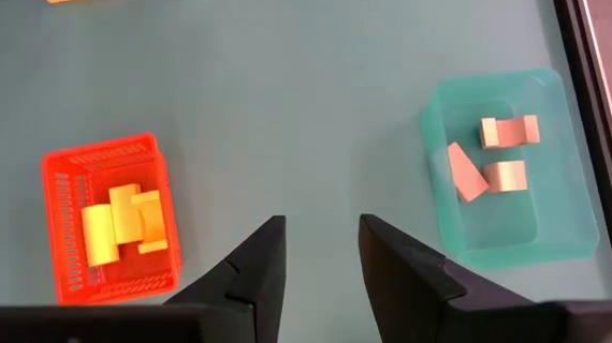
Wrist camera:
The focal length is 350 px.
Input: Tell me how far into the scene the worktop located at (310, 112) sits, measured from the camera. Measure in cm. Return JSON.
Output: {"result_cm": 40.3}
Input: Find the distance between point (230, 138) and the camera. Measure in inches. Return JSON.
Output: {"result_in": 15.6}
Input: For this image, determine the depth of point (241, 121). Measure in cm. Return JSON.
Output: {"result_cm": 39.9}
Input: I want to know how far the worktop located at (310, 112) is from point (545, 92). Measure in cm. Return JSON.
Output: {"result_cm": 24.5}
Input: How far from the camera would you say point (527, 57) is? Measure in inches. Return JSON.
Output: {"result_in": 16.5}
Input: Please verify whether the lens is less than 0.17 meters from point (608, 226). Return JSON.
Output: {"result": false}
